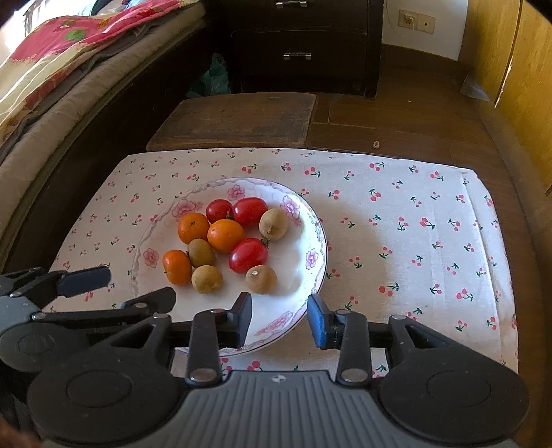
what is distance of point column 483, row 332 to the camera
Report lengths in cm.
approximately 17 cm

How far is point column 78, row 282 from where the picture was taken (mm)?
approximately 142 mm

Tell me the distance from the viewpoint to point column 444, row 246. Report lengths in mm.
approximately 228 mm

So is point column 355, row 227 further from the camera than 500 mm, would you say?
no

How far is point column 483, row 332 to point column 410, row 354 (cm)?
approximately 20 cm

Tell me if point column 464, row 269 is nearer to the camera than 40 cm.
yes

